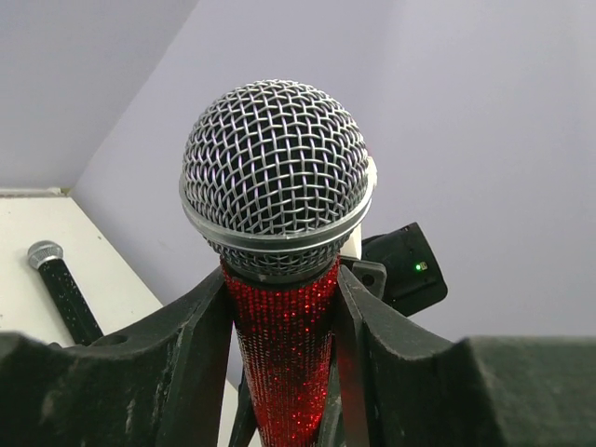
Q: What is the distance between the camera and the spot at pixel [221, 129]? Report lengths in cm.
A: approximately 8.7cm
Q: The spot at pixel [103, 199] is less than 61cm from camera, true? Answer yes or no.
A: no
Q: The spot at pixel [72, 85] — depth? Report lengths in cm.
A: approximately 64.3cm
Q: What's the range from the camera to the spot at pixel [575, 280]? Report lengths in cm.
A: approximately 59.0cm
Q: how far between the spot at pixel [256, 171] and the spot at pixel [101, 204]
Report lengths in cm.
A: approximately 88.1cm
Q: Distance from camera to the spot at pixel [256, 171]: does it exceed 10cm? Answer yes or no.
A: no
